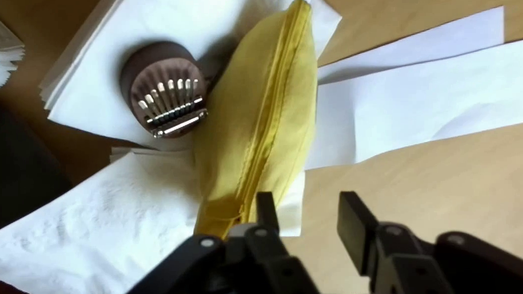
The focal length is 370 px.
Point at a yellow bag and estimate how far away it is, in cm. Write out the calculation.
Location: (256, 114)
Endpoints: (208, 115), (314, 122)
Size in pixels = √((314 - 208)² + (122 - 115)²) = 106 px
Real size ≈ 7.4 cm
Depth = focal length · real size / size in pixels = 370 · 7.4 / 106 = 25.8 cm
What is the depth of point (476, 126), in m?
0.35
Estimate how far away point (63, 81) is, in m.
0.21
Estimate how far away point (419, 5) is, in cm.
29.3
